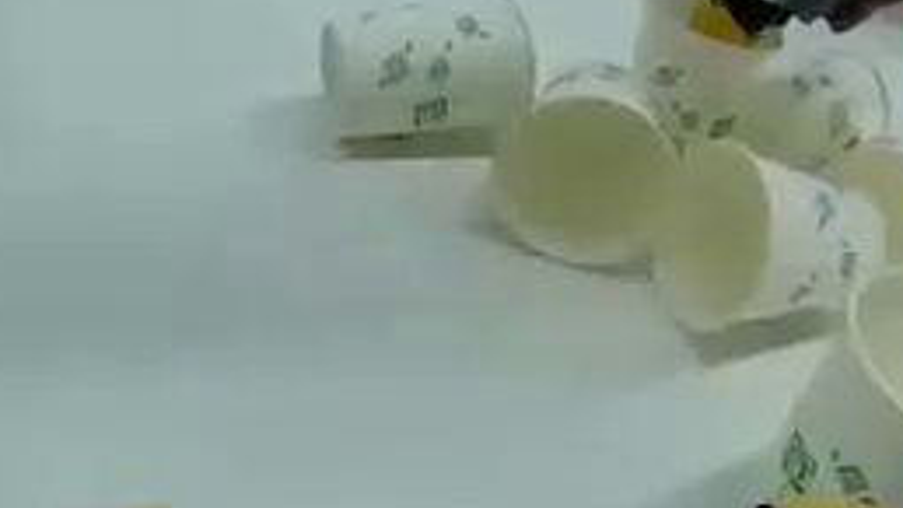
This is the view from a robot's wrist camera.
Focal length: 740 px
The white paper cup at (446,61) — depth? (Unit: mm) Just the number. 320
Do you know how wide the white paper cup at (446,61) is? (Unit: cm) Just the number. 5.9
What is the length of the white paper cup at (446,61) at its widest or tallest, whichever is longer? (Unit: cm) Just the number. 9.4
